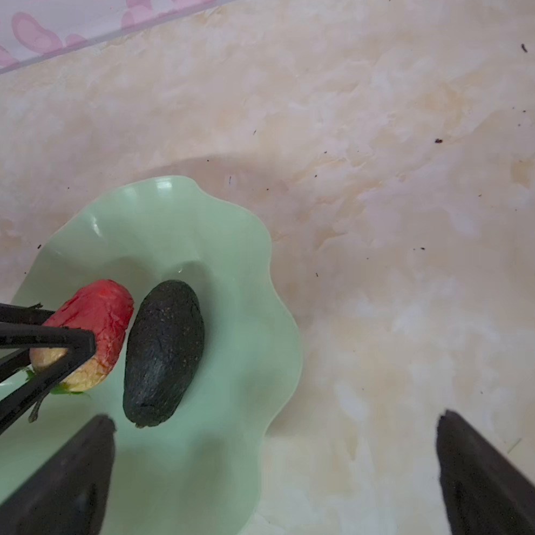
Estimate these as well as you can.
> Quick check: width of the avocado in centimeters?
4.9 centimeters
> At what distance from the camera does the fruit bowl appear in centimeters?
28.4 centimeters
> How far off is the avocado at pixel [164, 339] from the fruit bowl at pixel [154, 231] in centimeters?
8.4 centimeters
